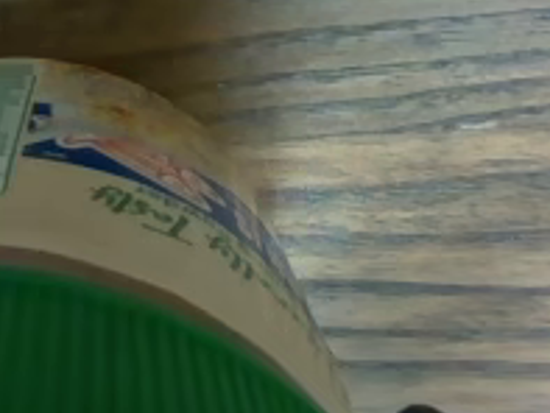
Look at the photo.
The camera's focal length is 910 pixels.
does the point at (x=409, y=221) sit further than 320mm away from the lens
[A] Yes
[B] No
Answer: [B] No
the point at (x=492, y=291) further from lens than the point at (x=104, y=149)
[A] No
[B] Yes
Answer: [B] Yes
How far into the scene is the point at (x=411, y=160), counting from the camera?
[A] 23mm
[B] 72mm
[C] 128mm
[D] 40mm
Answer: [C] 128mm
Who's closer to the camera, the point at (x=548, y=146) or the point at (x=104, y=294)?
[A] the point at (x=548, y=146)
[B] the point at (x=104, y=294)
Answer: [B] the point at (x=104, y=294)
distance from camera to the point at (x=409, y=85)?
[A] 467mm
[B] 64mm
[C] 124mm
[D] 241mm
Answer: [C] 124mm
